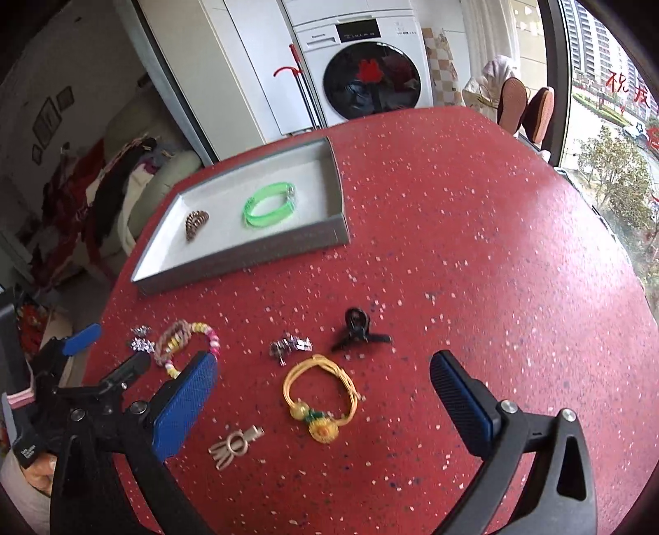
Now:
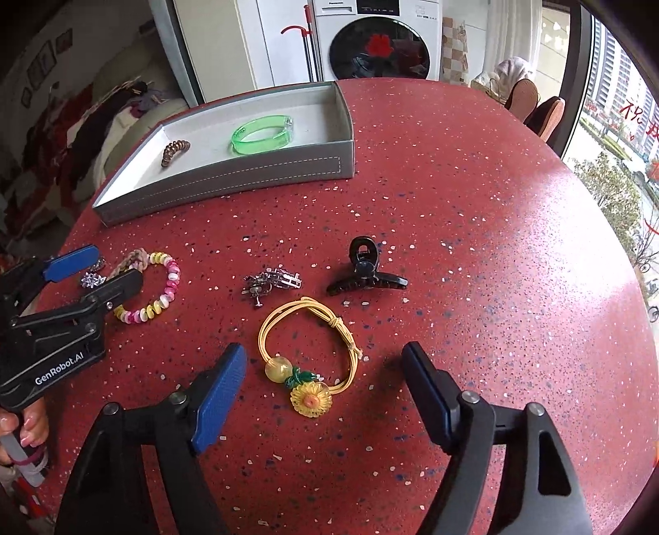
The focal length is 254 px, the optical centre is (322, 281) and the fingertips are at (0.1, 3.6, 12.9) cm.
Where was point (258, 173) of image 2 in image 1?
[270, 249]
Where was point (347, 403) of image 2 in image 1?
[351, 431]
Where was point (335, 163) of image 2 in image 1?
[332, 235]
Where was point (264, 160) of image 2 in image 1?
[274, 239]
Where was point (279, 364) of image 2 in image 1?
[300, 406]
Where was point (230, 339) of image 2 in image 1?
[263, 390]
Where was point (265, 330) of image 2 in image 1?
[288, 383]
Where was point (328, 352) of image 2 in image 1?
[335, 395]
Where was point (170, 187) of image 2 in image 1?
[199, 265]
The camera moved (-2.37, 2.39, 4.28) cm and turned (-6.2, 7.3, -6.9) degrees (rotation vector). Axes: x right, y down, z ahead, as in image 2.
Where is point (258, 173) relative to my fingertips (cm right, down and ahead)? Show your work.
Same point in image 1: (270, 249)
Lens distortion: too large to triangulate
Depth by eye ≈ 18.7 cm
Right of the camera ≈ -5.2 cm
Down from the camera ≈ -8.7 cm
From the fingertips = (right, down, depth) − fingertips = (-5.2, -8.7, 18.7) − (0.1, 3.6, 12.9) = (-5.3, -12.3, 5.8) cm
Between the fingers? no
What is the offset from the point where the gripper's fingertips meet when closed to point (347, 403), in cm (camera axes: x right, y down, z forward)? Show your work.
Same point in image 1: (351, 431)
Lens distortion: noticeable, but triangulation still works here
With the camera's turn undone = (351, 431) rotated by (6.2, -7.3, 6.9) degrees = (302, 396)
Shift in x = 302 − 347 = -45 px
Pixels from centre = 302 − 322 = -20 px
Depth = (focal length × move right − pixels from centre × move ahead) ÷ shift = (254 × (-2.37) − (-20) × 4.28) ÷ (-45) = (-601.98 − (-85.6)) ÷ (-45) = -516.38 ÷ (-45) = 11.5 cm
Right of the camera ≈ 1.3 cm
Down from the camera ≈ 6.0 cm
From the fingertips = (right, down, depth) − fingertips = (1.3, 6.0, 11.5) − (0.1, 3.6, 12.9) = (1.2, 2.4, -1.4) cm
Between the fingers? no
